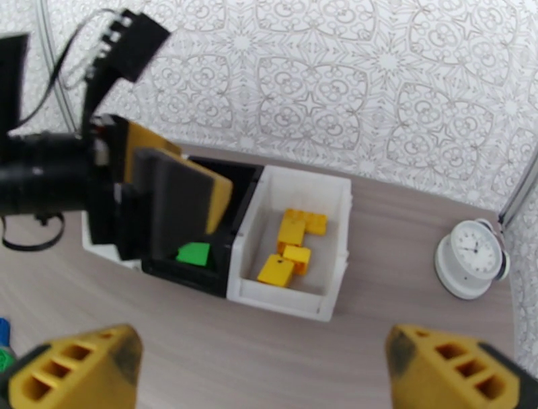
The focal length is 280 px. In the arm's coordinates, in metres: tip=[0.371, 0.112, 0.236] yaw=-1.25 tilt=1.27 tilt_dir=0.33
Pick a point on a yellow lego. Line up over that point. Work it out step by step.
Yellow lego: at (277, 272)
Going straight down, the gripper lands at: (277, 400)
Error right in the image ≈ 0.004 m
Error up in the image ≈ 0.148 m
Image right, in the arm's axes = (cos(yaw), sin(yaw)) = (cos(-1.25), sin(-1.25)) = (0.315, -0.949)
Image up, in the arm's axes = (-sin(yaw), cos(yaw)) = (0.949, 0.315)
Move = error right × image right + error up × image up = 0.004 × (0.315, -0.949) + 0.148 × (0.949, 0.315) = (0.142, 0.043) m
Goal = tip + move = (0.371, 0.112) + (0.142, 0.043) = (0.513, 0.155) m
Distance to move = √(0.142² + 0.043²) = 0.148 m
Lined up already (within 0.02 m)? 0.148 ≥ 0.02, so no
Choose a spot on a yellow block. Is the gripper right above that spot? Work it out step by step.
Yellow block: at (292, 229)
Going straight down, the gripper lands at: (277, 400)
Error right in the image ≈ 0.025 m
Error up in the image ≈ 0.214 m
Image right, in the arm's axes = (cos(yaw), sin(yaw)) = (cos(-1.25), sin(-1.25)) = (0.315, -0.949)
Image up, in the arm's axes = (-sin(yaw), cos(yaw)) = (0.949, 0.315)
Move = error right × image right + error up × image up = 0.025 × (0.315, -0.949) + 0.214 × (0.949, 0.315) = (0.211, 0.044) m
Goal = tip + move = (0.371, 0.112) + (0.211, 0.044) = (0.582, 0.156) m
Distance to move = √(0.211² + 0.044²) = 0.216 m
Lined up (within 0.02 m)? 0.216 ≥ 0.02, so no
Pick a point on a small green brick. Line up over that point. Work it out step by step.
Small green brick: at (193, 253)
Going straight down, the gripper lands at: (277, 400)
Error right in the image ≈ -0.102 m
Error up in the image ≈ 0.175 m
Image right, in the arm's axes = (cos(yaw), sin(yaw)) = (cos(-1.25), sin(-1.25)) = (0.315, -0.949)
Image up, in the arm's axes = (-sin(yaw), cos(yaw)) = (0.949, 0.315)
Move = error right × image right + error up × image up = -0.102 × (0.315, -0.949) + 0.175 × (0.949, 0.315) = (0.134, 0.152) m
Goal = tip + move = (0.371, 0.112) + (0.134, 0.152) = (0.505, 0.264) m
Distance to move = √(0.134² + 0.152²) = 0.203 m
Lined up already (within 0.02 m)? 0.203 ≥ 0.02, so no
